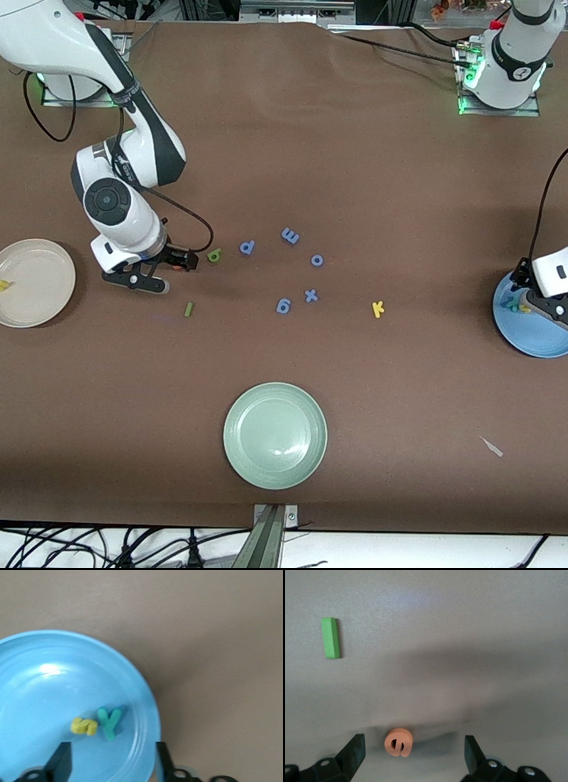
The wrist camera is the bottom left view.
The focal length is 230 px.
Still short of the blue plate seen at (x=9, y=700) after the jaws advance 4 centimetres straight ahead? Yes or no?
Yes.

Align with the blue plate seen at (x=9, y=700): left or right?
Left!

